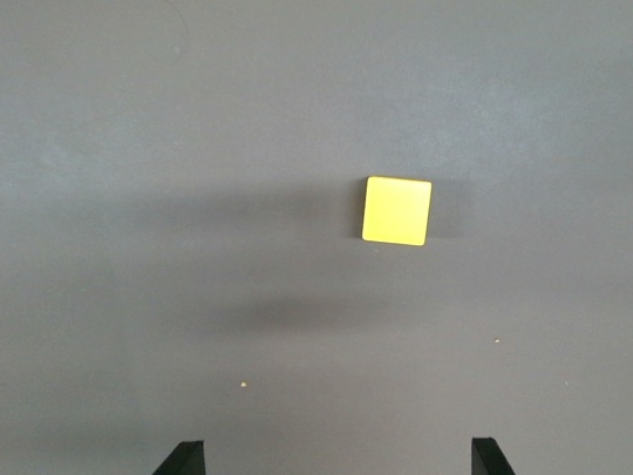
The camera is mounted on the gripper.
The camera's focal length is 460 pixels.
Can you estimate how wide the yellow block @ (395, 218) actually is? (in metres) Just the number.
0.048

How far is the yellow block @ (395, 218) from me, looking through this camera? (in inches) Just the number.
13.9

